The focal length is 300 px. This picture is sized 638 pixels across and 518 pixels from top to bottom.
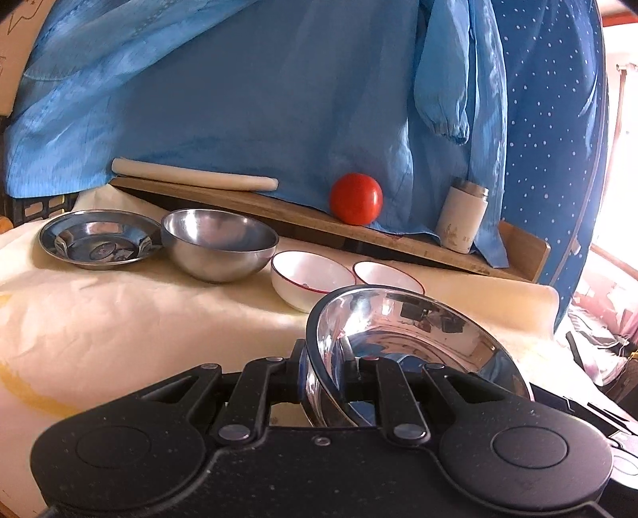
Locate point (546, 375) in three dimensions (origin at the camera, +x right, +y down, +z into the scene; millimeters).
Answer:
(277, 125, 275)

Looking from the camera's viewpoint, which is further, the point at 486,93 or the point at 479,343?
the point at 486,93

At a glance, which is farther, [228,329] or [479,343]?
[228,329]

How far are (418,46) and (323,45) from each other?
133 millimetres

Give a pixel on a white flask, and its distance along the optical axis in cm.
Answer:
[463,219], 40.6 cm

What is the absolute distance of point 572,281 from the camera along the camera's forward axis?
48.1cm

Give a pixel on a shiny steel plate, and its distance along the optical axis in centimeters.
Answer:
(415,339), 20.3 centimeters

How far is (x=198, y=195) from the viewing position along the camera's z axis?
0.339 meters

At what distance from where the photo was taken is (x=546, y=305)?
37.2cm

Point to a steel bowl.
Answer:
(219, 243)

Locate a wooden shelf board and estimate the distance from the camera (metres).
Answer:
(303, 215), 0.361 metres

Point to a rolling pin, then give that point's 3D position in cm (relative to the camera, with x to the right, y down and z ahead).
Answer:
[191, 175], at (-16.7, -12.7, 34.3)

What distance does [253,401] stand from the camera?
7.3cm

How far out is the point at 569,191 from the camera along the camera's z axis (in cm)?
42.5

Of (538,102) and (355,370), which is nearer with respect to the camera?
(355,370)

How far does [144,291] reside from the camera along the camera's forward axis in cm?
22.4

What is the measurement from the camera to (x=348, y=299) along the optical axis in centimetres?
18.3

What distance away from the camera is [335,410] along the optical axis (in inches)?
4.05

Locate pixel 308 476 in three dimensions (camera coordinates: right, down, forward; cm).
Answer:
(-0.3, 3.8, 4.7)

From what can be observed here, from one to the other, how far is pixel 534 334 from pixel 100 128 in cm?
68.4

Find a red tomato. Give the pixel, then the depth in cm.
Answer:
(356, 197), 36.3 cm

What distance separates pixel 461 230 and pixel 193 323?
1.248 ft

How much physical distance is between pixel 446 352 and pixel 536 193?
18.53 inches
